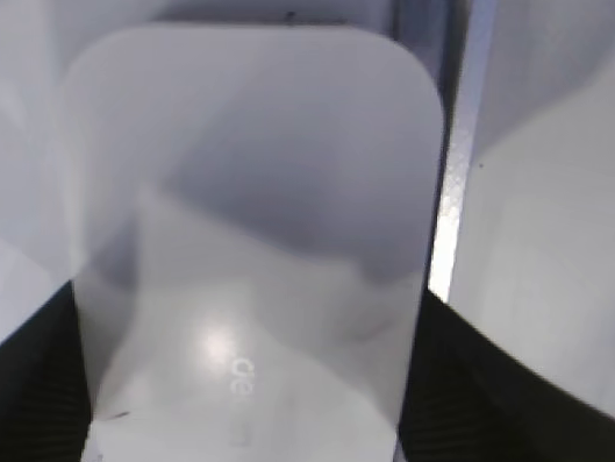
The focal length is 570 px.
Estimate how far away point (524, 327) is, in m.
0.16
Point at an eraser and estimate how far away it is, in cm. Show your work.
Position in the image: (251, 253)
Opposite edges: (87, 259), (426, 259)
Span in the image = 426 - 87 = 339 px
Actual span ≈ 5.9 cm
Depth = focal length · actual span / span in the image = 570 · 5.9 / 339 = 9.9 cm
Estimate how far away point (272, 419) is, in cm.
11.1
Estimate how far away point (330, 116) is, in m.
0.09
